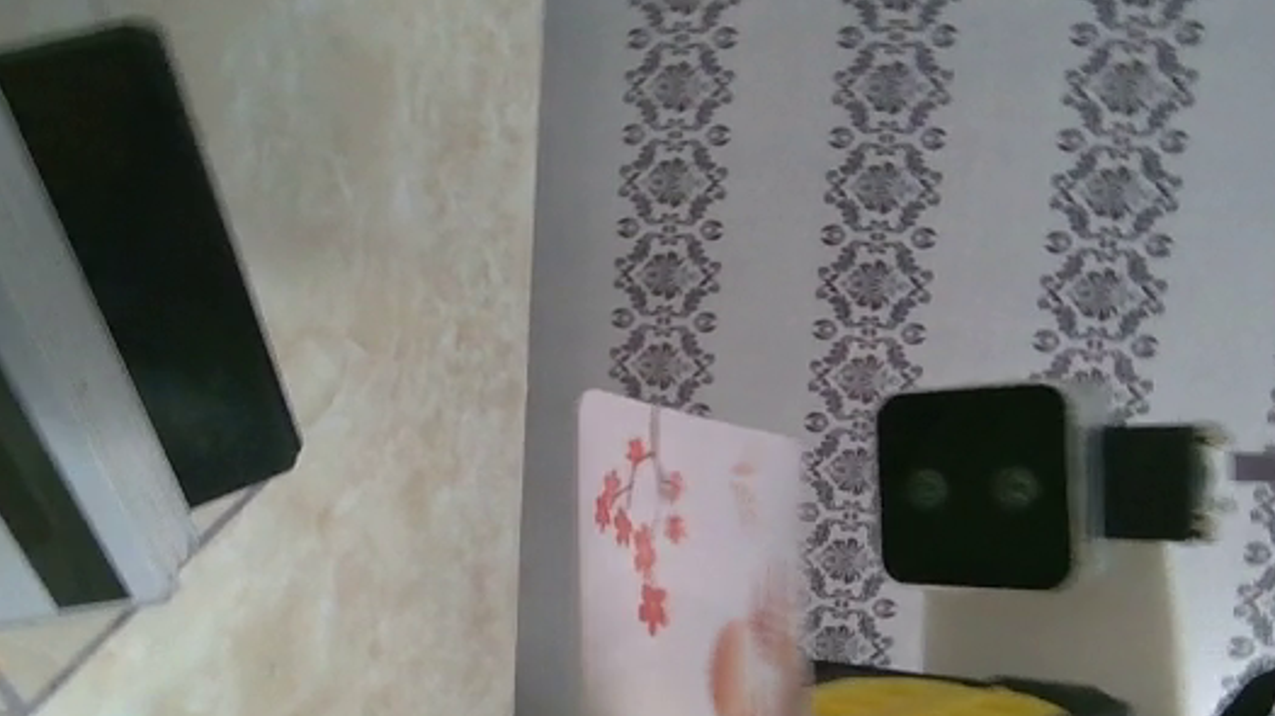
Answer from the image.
Depth to the black card at (95,103), please.
Approximately 13.9 centimeters
The black card at (95,103) length?
Approximately 8.2 centimeters
